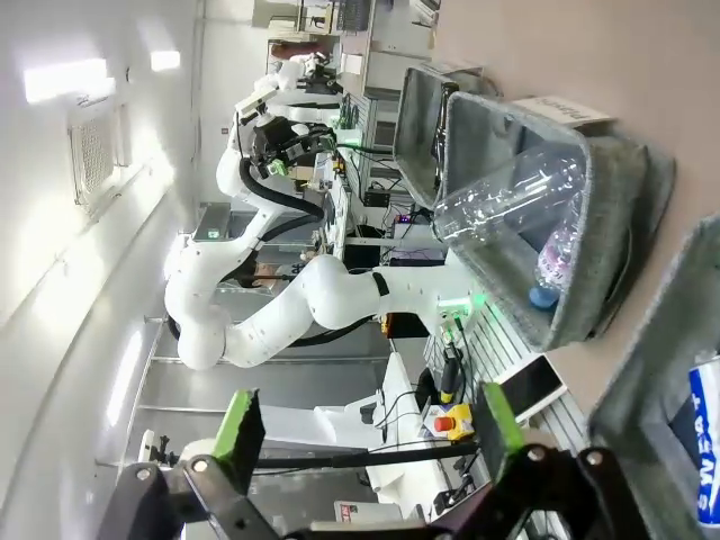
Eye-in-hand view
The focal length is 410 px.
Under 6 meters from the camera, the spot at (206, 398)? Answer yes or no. yes
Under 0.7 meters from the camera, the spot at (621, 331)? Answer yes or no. yes
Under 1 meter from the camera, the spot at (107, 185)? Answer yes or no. no
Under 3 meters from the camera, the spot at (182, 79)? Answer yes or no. no
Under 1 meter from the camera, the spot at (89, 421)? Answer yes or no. no
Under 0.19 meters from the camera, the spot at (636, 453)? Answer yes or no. no
